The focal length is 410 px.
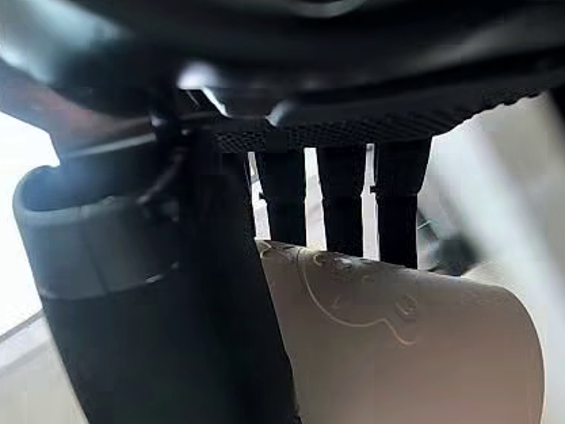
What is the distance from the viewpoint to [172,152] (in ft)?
0.203

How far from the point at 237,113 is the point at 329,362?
58 mm

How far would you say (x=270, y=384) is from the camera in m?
0.072

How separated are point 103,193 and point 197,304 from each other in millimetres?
21

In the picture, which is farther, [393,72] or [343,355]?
[343,355]

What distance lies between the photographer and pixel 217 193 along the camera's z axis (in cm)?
6.7

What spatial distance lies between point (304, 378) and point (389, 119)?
58 millimetres

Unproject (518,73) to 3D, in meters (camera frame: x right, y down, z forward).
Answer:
(0.032, -0.019, 0.058)

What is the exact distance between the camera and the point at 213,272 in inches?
2.50

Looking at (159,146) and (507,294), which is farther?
(507,294)

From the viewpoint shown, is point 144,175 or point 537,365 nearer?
point 144,175

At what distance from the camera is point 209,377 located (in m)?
0.064

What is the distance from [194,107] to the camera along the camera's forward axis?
2.55 inches

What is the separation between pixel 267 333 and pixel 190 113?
0.132ft

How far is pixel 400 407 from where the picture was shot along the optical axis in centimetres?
9.2

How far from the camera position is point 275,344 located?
7.6 cm

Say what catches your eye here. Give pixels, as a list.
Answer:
- cup (423, 390)

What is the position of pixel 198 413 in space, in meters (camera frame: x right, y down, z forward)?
(-0.014, 0.034, 0.065)
